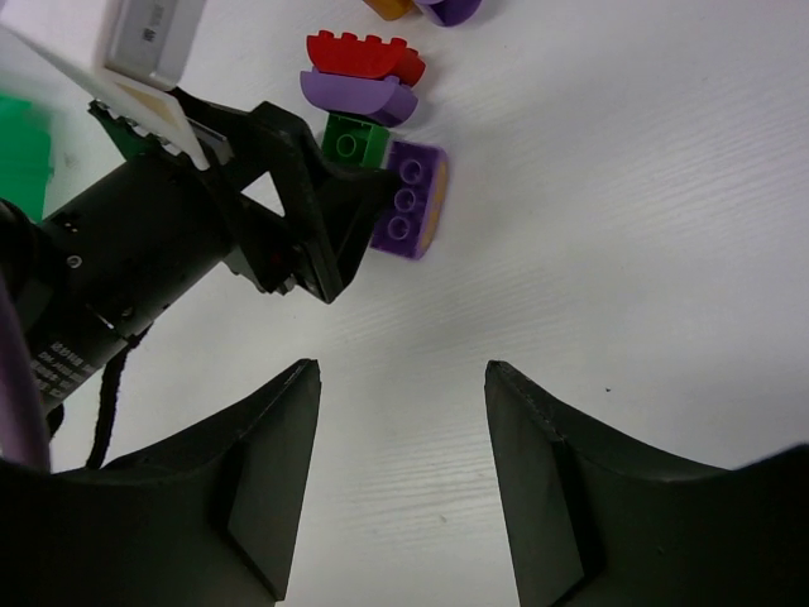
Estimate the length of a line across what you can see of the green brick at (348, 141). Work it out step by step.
Real span ≈ 3.6 cm
Edge pixels: (325, 135), (384, 150)
Span in the image = √((384 - 325)² + (150 - 135)²) = 61 px
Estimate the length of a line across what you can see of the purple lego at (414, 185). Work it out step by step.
Real span ≈ 6.2 cm
Edge pixels: (401, 256), (422, 146)
Span in the image = √((422 - 401)² + (256 - 146)²) = 112 px
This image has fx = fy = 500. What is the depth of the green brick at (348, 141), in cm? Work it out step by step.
Depth = focal length · real span / span in the image = 500 · 3.6 / 61 = 29.5 cm
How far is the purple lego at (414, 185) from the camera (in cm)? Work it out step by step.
Depth = focal length · real span / span in the image = 500 · 6.2 / 112 = 27.7 cm
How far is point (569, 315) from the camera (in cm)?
27.1
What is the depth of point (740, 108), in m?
0.23
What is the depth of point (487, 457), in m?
0.30
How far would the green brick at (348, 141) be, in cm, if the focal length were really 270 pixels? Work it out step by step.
Depth = focal length · real span / span in the image = 270 · 3.6 / 61 = 15.9 cm
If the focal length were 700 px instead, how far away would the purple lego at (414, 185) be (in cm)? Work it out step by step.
Depth = focal length · real span / span in the image = 700 · 6.2 / 112 = 38.8 cm
